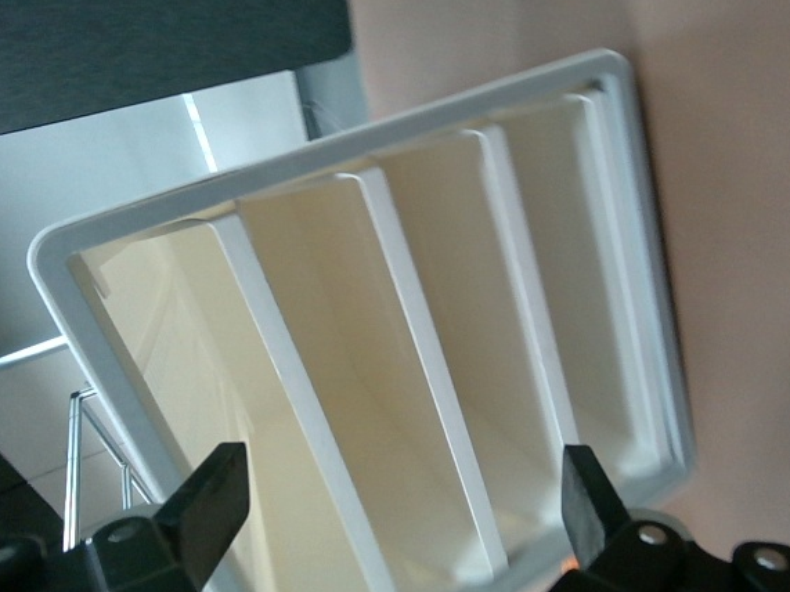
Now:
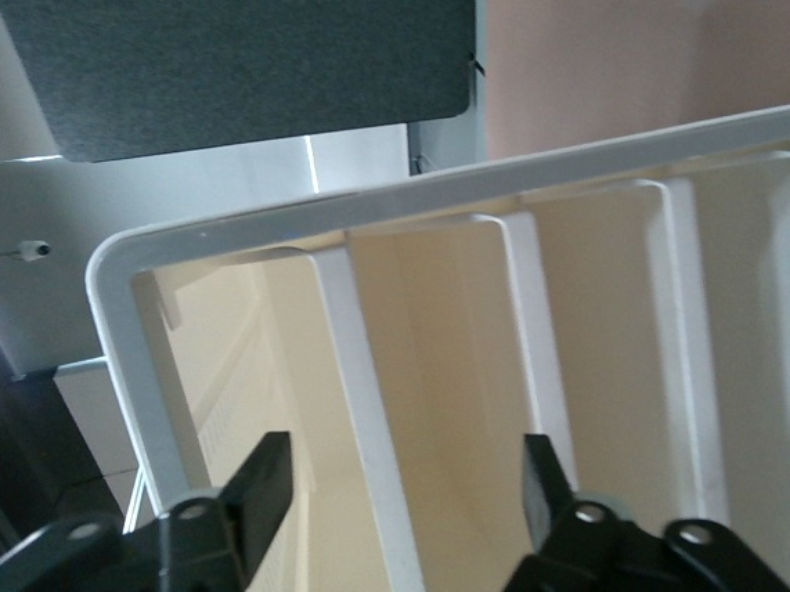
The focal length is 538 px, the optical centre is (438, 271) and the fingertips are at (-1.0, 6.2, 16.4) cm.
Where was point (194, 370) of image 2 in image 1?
[129, 328]
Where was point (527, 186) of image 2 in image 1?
[373, 146]
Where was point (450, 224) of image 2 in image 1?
[319, 183]
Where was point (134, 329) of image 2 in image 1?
[79, 301]
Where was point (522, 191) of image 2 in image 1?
[370, 151]
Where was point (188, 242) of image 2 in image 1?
[106, 226]
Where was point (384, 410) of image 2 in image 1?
[298, 353]
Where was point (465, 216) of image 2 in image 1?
[329, 176]
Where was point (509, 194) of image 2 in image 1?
[361, 154]
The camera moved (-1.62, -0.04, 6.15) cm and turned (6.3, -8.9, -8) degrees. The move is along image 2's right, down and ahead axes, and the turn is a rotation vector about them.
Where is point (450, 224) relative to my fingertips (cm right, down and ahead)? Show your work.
Same point in image 1: (319, 183)
Lens distortion: small
Corrected for the turn = (319, 183) rotated by (-6.3, 8.9, 8) degrees = (414, 235)
Shift in x = 414 - 450 = -36 px
Pixels from centre = 414 - 438 = -24 px
Depth = (focal length * move right - pixels from centre * move ahead) / shift = (538 * (-1.62) - (-24) * 6.15) / (-36) = (-871.56 - (-147.6)) / (-36) = -723.96 / (-36) = 20.1 cm
Right of the camera = (x - centre x) * depth / focal length = (450 - 438) * 20.1 / 538 = 0.4 cm
Down from the camera = (y - centre y) * depth / focal length = (224 - 271) * 20.1 / 538 = -1.8 cm
From the fingertips = (right, down, depth) - fingertips = (0.4, -1.8, 20.1) - (-1.0, 6.2, 16.4) = (1.4, -8.0, 3.7) cm
Between the fingers? no
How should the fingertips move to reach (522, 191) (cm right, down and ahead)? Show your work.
Same point in image 1: (370, 151)
Lens distortion: small
Corrected for the turn = (370, 151) rotated by (-6.3, 8.9, 8) degrees = (467, 210)
Shift in x = 467 - 522 = -55 px
Pixels from centre = 467 - 438 = 29 px
Depth = (focal length * move right - pixels from centre * move ahead) / shift = (538 * (-1.62) - 29 * 6.15) / (-55) = (-871.56 - 178.35) / (-55) = -1049.91 / (-55) = 19.1 cm
Right of the camera = (x - centre x) * depth / focal length = (522 - 438) * 19.1 / 538 = 3.0 cm
Down from the camera = (y - centre y) * depth / focal length = (191 - 271) * 19.1 / 538 = -2.8 cm
From the fingertips = (right, down, depth) - fingertips = (3.0, -2.8, 19.1) - (-1.0, 6.2, 16.4) = (4.0, -9.0, 2.7) cm
Between the fingers? no
